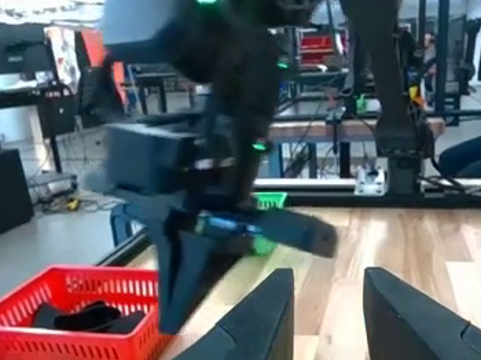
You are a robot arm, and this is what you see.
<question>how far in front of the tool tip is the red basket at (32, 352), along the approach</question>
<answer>The red basket at (32, 352): 0.198 meters.</answer>
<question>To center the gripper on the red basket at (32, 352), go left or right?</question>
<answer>Going by the photo, left.</answer>
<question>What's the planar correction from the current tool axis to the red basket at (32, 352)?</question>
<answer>The gripper should go 0.220 meters to the left and 0.171 meters down.</answer>
